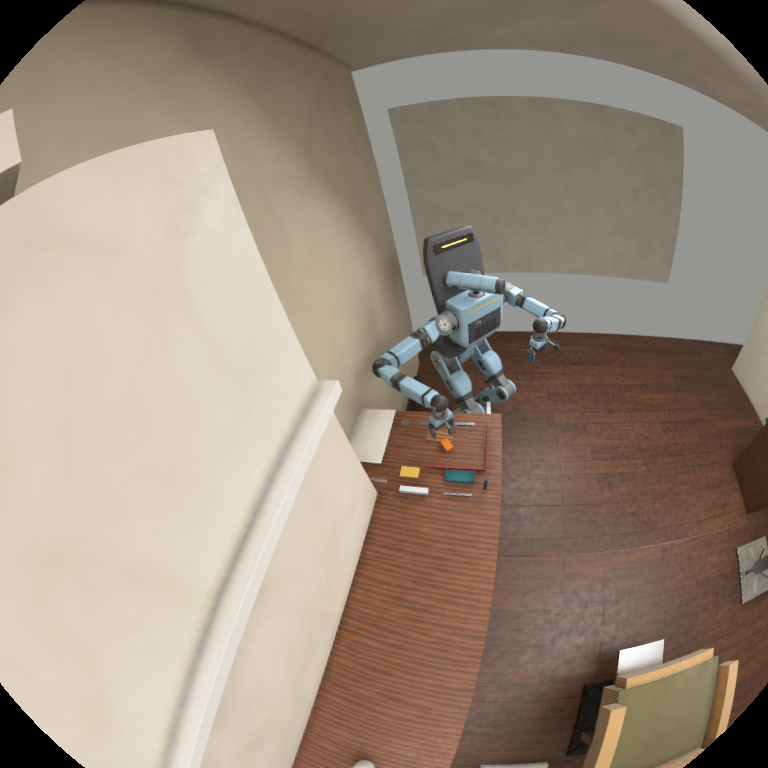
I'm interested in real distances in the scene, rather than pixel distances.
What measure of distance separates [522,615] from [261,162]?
104.80 inches

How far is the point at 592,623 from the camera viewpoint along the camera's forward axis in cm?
107.8

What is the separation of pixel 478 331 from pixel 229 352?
1.467 m

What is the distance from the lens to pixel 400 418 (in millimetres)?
1610

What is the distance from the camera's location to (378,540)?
1134 mm

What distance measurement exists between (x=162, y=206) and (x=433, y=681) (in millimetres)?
1487

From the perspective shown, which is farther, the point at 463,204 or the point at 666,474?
the point at 463,204

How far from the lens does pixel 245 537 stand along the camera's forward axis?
20.16 inches

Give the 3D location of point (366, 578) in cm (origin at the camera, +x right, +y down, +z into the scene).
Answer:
(-7.1, 79.4, 101.6)

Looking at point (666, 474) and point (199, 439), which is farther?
point (666, 474)

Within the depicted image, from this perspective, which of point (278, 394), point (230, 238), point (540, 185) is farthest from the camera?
point (540, 185)

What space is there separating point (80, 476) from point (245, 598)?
37.5cm

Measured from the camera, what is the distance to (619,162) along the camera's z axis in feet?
8.191

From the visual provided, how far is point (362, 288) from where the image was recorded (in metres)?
1.702

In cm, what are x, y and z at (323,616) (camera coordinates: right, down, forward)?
(-21.1, 81.0, 78.3)

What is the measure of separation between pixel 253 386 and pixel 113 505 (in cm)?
36.9

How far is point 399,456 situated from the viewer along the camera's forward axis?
56.36 inches

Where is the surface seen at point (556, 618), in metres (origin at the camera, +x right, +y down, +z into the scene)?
(1.092, 1.484, 1.204)

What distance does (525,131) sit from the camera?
276.0cm

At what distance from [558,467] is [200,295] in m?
2.453

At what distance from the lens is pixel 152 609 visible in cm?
26.9

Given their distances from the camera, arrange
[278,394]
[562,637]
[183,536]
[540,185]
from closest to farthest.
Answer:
1. [183,536]
2. [278,394]
3. [562,637]
4. [540,185]

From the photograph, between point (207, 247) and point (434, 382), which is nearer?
point (207, 247)
